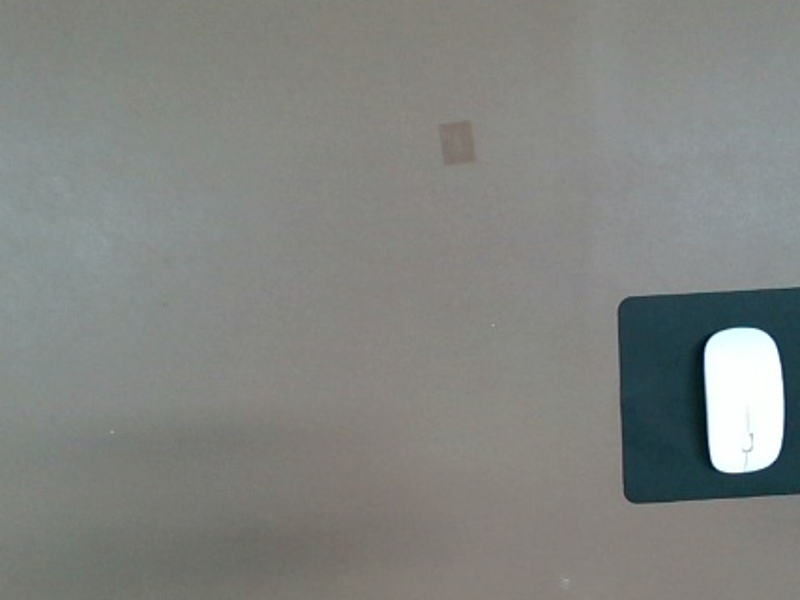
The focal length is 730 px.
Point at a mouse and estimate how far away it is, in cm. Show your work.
Position in the image: (740, 357)
Endpoints: (741, 326), (748, 471)
Size in the image = √((748 - 741)² + (471 - 326)²) = 145 px
Real size ≈ 11.1 cm
Distance from the camera = focal length × real size / size in the image = 730 × 11.1 / 145 = 55.9 cm
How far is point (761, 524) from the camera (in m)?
0.578
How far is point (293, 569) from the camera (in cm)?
58.0
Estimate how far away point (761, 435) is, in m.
0.552
